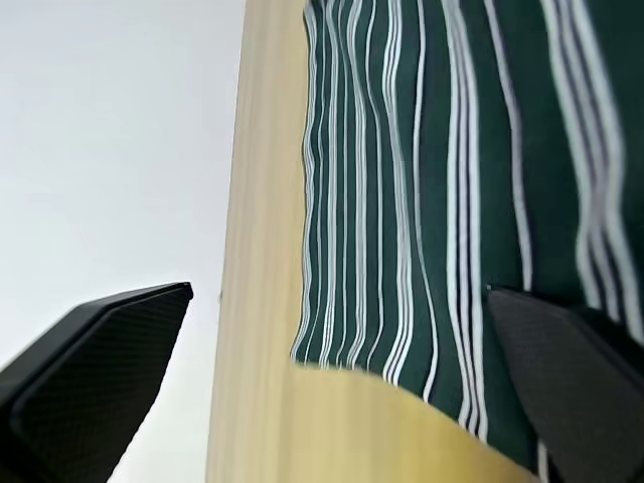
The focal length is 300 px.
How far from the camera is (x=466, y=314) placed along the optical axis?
0.111 meters

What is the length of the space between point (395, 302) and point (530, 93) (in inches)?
3.73

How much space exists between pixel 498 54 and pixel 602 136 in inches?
1.97

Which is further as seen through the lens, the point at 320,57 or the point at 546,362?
the point at 320,57

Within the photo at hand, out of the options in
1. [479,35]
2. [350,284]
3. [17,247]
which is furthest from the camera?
[17,247]

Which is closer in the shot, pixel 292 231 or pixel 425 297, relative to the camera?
pixel 425 297

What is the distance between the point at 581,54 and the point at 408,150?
0.241 feet

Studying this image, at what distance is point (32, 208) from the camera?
55.9cm

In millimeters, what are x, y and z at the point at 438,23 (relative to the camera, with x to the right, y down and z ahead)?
(50, -106, 136)

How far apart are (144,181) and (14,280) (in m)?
0.289

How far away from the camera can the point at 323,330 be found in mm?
213

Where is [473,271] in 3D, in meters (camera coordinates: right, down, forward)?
(0.053, 0.004, 0.110)

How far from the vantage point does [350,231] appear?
0.633 feet

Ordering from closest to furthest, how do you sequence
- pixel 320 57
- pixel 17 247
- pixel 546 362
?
pixel 546 362 → pixel 320 57 → pixel 17 247

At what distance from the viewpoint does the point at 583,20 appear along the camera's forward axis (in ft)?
0.267

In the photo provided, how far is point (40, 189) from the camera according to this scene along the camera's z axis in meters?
0.565

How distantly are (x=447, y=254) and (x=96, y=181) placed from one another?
717 millimetres

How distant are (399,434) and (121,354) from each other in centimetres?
12.1

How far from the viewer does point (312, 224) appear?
25.2 centimetres

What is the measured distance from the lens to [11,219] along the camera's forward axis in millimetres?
544

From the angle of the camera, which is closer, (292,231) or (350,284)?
(350,284)

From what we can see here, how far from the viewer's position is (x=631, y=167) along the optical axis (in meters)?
0.072

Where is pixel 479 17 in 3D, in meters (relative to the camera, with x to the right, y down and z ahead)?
(0.057, -0.091, 0.114)
